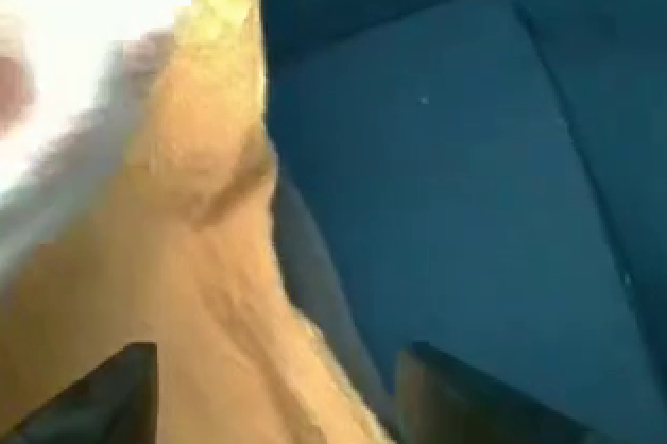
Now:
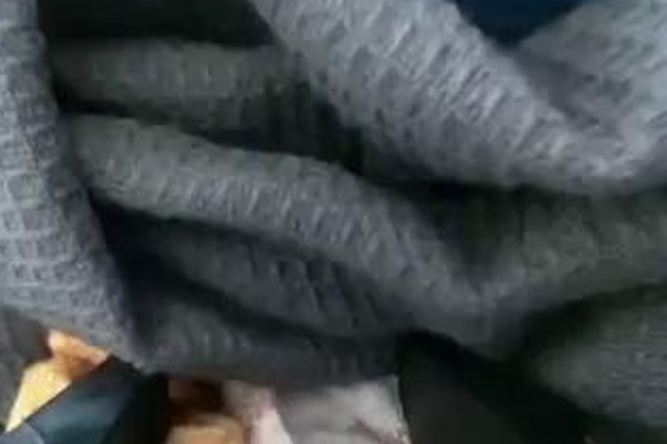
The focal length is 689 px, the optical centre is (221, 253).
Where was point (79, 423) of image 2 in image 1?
on the gripper
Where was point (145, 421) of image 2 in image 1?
on the gripper
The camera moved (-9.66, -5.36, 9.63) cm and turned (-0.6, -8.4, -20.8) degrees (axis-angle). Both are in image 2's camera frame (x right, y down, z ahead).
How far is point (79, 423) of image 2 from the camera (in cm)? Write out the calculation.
Same point in image 1: it moves with the camera, so can't triangulate
Depth by eye ≈ 7.3 cm
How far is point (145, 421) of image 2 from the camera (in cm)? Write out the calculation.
Same point in image 1: it moves with the camera, so can't triangulate
Depth by eye ≈ 8.5 cm
